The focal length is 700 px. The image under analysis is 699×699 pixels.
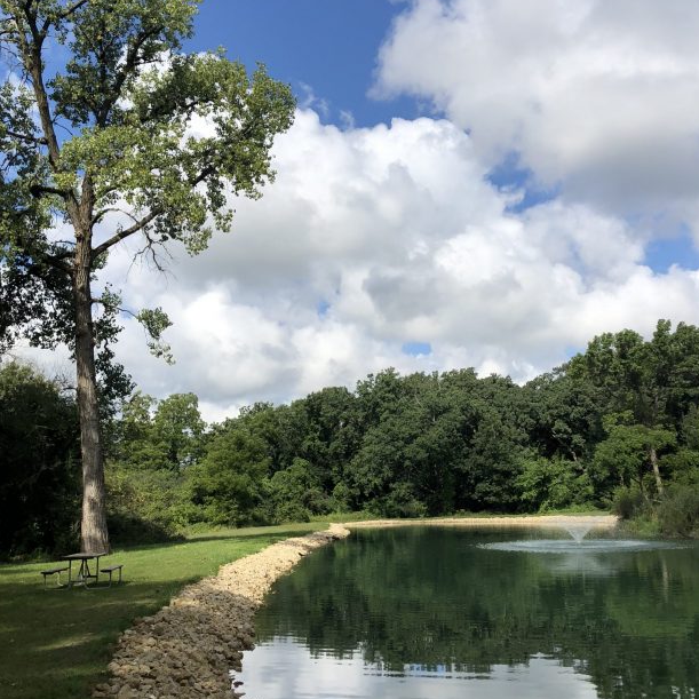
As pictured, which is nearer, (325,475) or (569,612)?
(569,612)

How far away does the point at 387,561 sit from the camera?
27859mm

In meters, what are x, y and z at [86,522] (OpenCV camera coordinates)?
(-8.17, 5.36, 21.87)

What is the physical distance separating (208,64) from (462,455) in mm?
51833

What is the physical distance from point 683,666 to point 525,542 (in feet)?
82.2

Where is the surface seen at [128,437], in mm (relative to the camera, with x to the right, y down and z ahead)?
(-10417, 4157, 33133)

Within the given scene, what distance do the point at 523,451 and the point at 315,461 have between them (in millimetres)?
21546

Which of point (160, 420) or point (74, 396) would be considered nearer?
point (74, 396)

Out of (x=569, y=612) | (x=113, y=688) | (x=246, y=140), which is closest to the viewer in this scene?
(x=113, y=688)

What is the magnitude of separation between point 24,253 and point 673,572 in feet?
76.2

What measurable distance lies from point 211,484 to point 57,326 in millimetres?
21354

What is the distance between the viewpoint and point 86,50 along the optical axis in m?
23.5

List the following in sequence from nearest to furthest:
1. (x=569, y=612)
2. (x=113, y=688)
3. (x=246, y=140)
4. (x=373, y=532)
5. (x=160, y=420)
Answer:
1. (x=113, y=688)
2. (x=569, y=612)
3. (x=246, y=140)
4. (x=373, y=532)
5. (x=160, y=420)

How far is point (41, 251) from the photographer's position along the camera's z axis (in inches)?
876

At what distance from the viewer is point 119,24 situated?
75.1 feet

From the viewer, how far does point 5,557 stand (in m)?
24.7

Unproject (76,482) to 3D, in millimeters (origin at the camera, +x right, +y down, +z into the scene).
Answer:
(-10347, 5023, 26646)

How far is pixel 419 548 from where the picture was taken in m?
33.3

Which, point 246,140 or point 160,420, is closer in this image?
point 246,140

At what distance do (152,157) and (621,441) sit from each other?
41.3 m

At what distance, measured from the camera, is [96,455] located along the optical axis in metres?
22.1

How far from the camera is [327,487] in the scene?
73.0 m

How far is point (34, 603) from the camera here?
44.5ft
